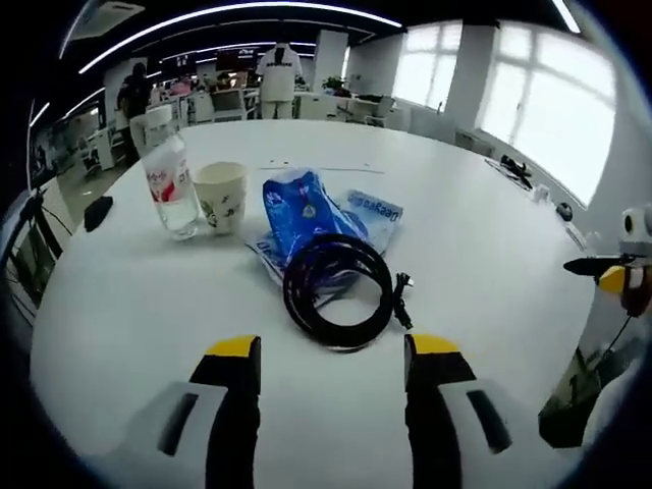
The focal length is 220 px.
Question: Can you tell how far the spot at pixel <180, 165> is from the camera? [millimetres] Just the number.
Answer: 190

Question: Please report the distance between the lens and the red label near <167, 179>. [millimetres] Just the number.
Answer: 181

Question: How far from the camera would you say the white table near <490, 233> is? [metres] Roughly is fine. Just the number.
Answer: 0.37

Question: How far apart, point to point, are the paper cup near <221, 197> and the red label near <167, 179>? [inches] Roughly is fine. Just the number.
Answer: 3

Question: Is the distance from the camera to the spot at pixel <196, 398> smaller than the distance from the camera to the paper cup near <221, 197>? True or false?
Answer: true

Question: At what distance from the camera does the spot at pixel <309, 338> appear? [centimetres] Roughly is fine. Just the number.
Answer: 18

